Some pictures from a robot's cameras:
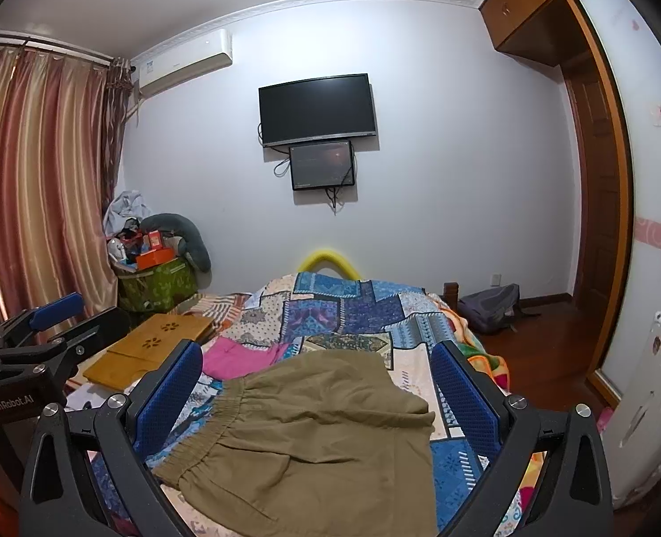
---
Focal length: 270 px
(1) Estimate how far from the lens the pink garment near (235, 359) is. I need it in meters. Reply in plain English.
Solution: Looks like 0.71 m.
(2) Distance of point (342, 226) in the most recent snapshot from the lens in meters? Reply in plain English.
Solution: Approximately 1.77 m.
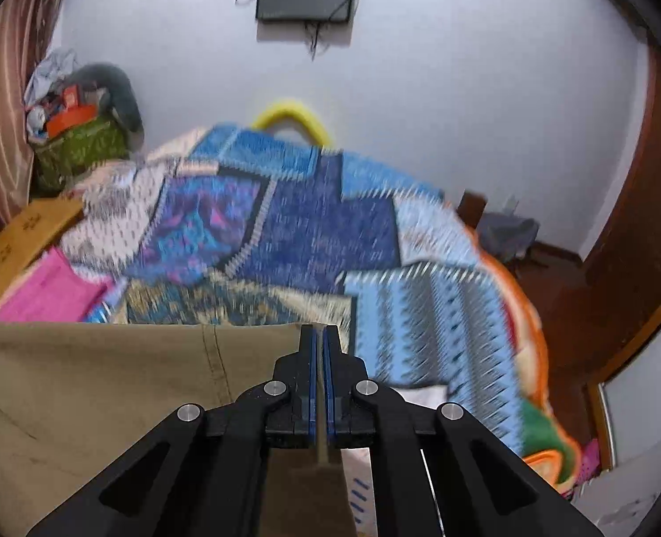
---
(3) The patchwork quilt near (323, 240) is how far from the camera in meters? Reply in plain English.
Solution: Looks like 0.38 m.
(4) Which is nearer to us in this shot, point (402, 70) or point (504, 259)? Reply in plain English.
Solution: Point (402, 70), I think.
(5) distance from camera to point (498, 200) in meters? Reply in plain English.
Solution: Estimated at 1.33 m.
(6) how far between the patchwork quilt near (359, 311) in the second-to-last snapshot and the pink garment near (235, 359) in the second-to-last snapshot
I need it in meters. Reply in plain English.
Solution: I get 0.44 m.
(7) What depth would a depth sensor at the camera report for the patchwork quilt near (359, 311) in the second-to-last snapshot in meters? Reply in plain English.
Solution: It's about 0.92 m away.
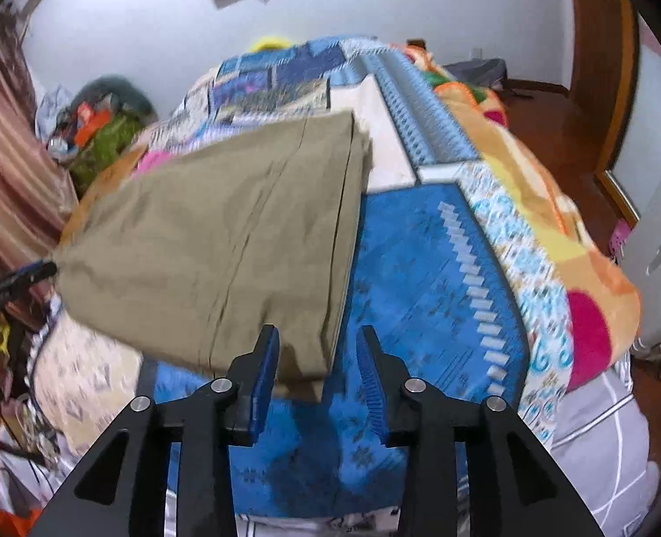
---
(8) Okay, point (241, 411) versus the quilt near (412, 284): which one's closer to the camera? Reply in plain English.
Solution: Point (241, 411).
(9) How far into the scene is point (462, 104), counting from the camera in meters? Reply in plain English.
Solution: Point (462, 104) sits about 0.33 m away.
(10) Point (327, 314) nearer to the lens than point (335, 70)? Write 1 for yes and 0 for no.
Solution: 1
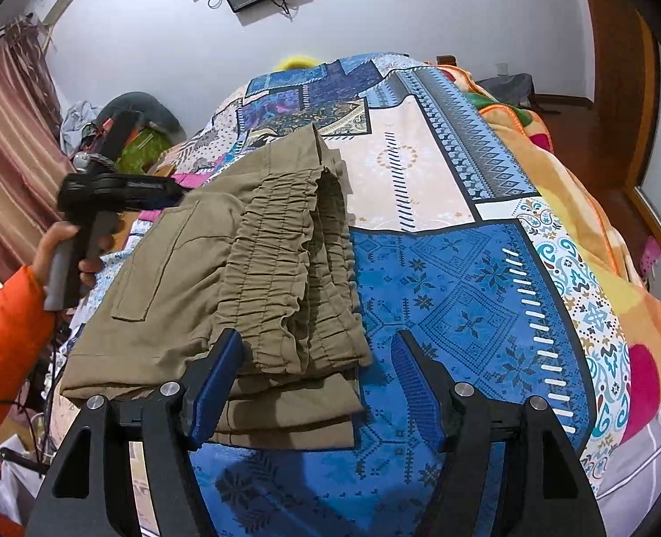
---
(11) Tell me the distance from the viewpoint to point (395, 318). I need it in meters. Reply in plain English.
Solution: About 0.17 m from the camera.
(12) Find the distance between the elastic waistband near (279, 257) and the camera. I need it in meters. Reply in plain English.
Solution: I'd say 0.15 m.
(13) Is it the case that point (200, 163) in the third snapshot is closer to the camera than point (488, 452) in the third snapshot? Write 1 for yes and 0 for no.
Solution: 0
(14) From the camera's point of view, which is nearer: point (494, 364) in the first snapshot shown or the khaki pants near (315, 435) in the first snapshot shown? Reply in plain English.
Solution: The khaki pants near (315, 435) in the first snapshot shown is closest.
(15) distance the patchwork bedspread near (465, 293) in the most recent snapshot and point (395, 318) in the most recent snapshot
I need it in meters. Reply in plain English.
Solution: It comes to 0.06 m.
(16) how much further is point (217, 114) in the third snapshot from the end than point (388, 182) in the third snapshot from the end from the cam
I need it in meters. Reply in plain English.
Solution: That's about 0.68 m.
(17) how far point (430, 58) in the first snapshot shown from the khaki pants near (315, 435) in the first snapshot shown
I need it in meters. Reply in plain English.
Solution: Close to 2.12 m.
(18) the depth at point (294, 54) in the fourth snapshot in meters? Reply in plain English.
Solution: Approximately 1.17 m.
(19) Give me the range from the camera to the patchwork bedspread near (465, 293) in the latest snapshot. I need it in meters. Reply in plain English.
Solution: Approximately 0.18 m.
